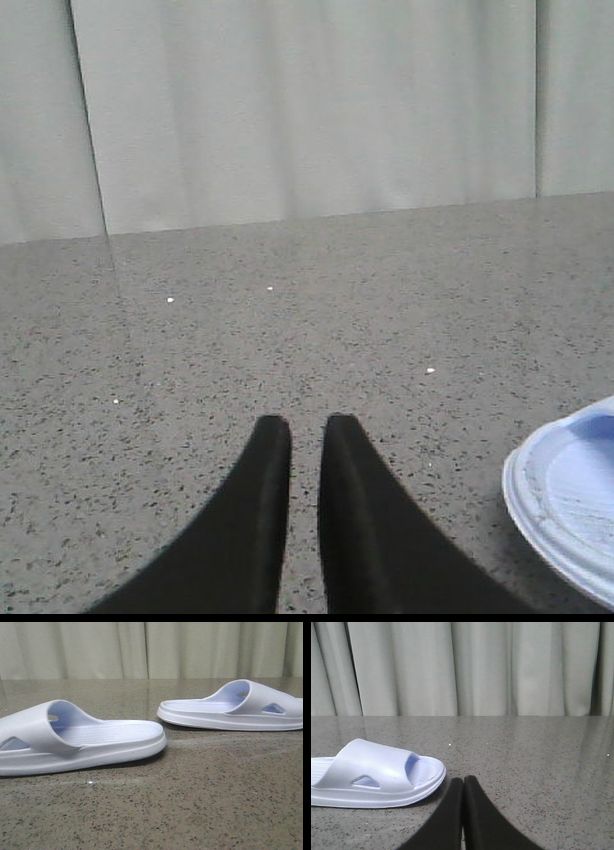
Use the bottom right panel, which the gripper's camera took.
Teleop check — nudging the hand 30 centimetres forward, would it still be short of the slipper located at (373, 778)? (Y/N)
Answer: N
What's the sideways correction so the jaws line up with the slipper located at (373, 778) (centimeters)? Round it. Say it as you would aloud.
Answer: ten centimetres to the left
